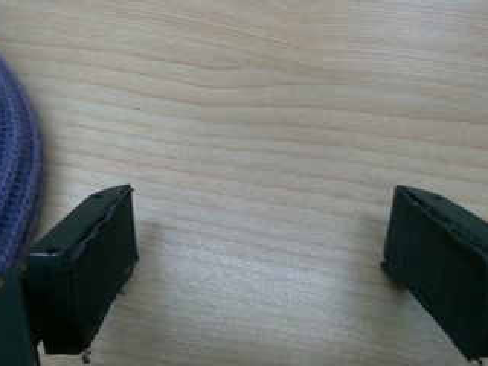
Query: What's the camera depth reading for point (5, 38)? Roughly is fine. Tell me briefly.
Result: Maybe 0.14 meters.
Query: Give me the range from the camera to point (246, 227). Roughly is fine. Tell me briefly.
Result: Somewhere near 0.10 meters.
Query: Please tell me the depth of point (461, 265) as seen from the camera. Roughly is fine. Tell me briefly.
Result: 0.06 meters, roughly.
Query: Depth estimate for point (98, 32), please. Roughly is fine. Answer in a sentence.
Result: Its depth is about 0.14 meters.
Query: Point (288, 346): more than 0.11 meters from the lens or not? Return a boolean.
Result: False
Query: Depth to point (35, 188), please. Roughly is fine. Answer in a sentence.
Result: I'd say 0.10 meters.
